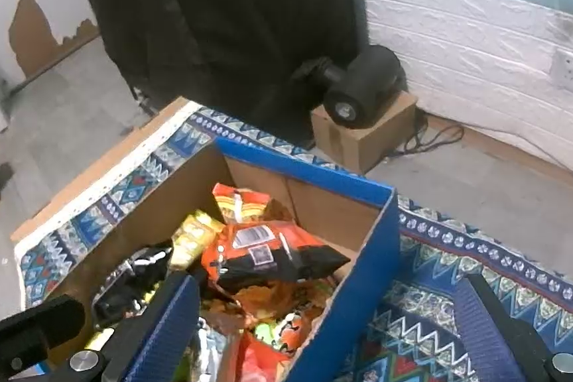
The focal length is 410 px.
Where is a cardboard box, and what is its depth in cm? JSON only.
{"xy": [357, 150], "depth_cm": 96.5}
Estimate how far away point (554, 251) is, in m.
0.779
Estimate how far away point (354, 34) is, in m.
1.022
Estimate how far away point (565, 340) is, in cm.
31.1
